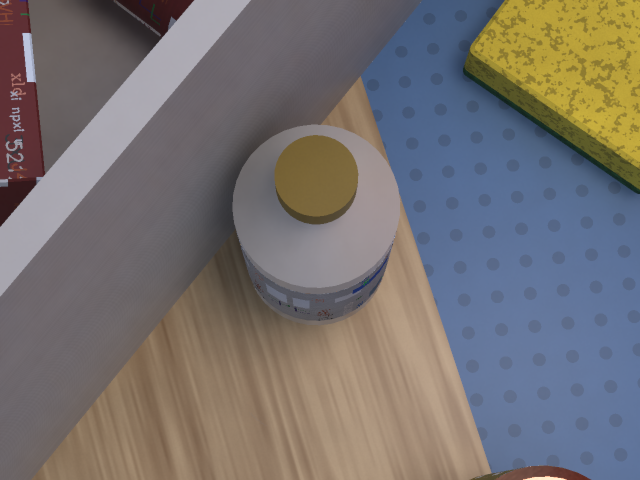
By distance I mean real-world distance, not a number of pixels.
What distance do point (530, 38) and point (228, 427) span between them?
22.7 cm

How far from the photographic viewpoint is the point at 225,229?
0.577 m

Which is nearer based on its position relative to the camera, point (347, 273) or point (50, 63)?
point (347, 273)

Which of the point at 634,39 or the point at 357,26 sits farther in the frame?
the point at 634,39

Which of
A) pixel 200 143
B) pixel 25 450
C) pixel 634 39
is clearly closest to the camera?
pixel 200 143

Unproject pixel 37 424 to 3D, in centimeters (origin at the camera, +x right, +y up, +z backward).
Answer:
(-11.5, -7.5, -51.1)

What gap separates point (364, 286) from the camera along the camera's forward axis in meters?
0.522

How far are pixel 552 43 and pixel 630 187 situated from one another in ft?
0.258

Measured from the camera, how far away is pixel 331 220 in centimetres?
45.7

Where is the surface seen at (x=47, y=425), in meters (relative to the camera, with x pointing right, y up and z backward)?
(-0.114, -0.078, -0.528)

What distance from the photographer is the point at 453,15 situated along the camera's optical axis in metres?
0.619

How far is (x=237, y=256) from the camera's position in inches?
23.36

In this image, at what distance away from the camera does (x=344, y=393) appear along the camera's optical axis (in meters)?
0.580

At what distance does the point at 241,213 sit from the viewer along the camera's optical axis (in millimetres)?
487

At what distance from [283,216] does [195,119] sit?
6.3cm

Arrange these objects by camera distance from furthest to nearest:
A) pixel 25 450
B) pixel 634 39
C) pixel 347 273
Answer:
pixel 634 39 → pixel 25 450 → pixel 347 273

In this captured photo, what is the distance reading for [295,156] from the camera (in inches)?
17.73

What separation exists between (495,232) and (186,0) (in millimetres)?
180

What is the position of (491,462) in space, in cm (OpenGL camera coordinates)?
(7.8, -10.1, -57.4)

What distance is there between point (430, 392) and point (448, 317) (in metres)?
0.036

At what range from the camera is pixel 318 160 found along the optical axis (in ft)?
1.476

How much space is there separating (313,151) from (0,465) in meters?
0.182

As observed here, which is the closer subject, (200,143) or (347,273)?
(200,143)
